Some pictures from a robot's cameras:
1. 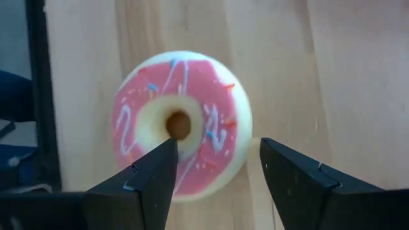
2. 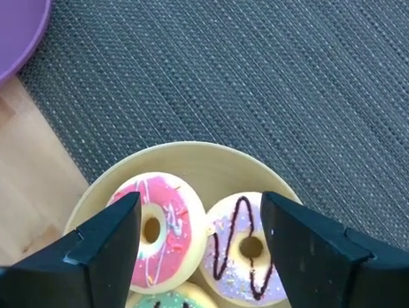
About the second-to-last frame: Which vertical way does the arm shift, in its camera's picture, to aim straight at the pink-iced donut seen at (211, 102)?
Up, in the image.
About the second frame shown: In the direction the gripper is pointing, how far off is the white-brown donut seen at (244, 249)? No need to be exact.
Roughly 8 cm.
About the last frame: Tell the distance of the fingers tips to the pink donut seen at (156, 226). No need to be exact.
Close to 10 cm.
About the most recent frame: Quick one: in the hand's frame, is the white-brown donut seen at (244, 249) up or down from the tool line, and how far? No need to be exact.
Just 8 cm down.
